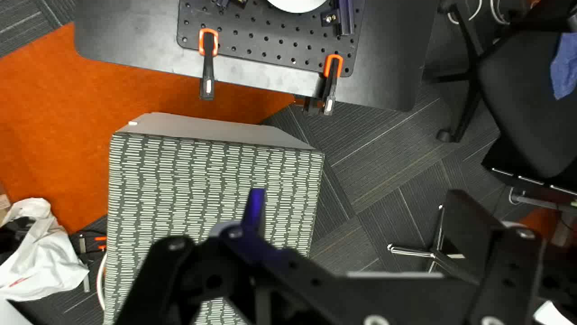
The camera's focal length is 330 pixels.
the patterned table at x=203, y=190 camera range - 2.5 ft
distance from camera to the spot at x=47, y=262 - 3.6 ft
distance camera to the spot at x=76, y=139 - 3.8 ft
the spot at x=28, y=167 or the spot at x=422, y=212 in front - the spot at x=28, y=167
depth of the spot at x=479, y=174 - 5.6 ft
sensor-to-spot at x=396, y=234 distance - 5.5 ft
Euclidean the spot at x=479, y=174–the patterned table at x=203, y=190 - 5.0 ft
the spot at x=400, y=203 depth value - 5.4 ft
